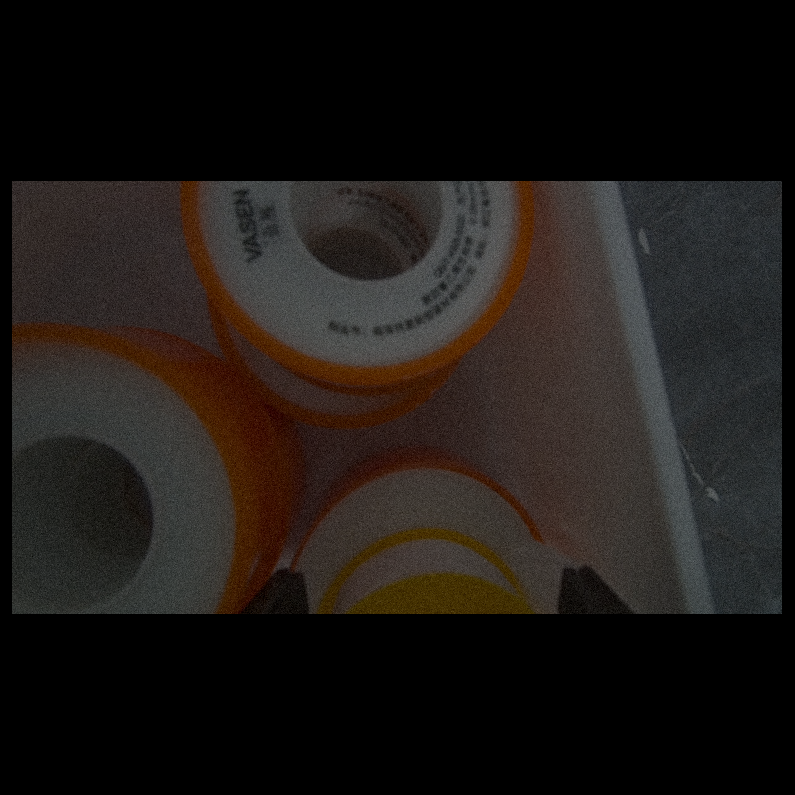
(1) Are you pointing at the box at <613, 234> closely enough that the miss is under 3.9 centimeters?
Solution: no
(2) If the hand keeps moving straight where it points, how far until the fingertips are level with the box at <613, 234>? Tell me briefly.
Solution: Around 1.7 centimeters to go.
